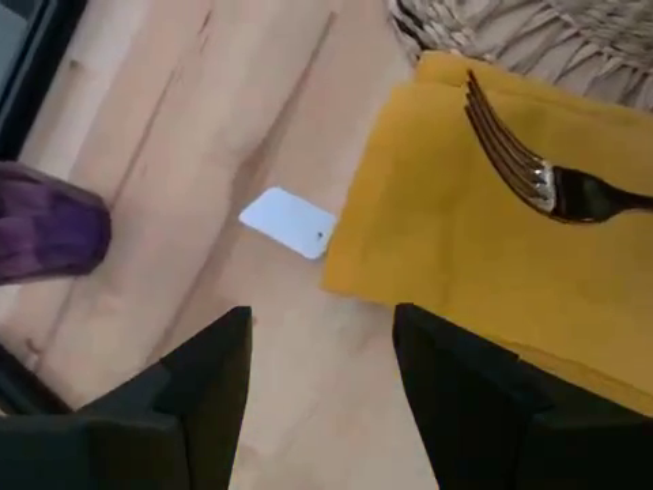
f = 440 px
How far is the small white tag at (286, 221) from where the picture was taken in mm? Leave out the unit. 249
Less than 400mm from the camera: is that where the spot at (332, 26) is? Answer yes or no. Yes.
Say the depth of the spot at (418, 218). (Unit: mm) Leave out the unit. 208
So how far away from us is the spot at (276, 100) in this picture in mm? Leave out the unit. 254
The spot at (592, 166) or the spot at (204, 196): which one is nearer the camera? spot at (592, 166)
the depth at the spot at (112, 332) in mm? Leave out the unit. 279
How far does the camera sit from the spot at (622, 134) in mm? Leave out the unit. 194
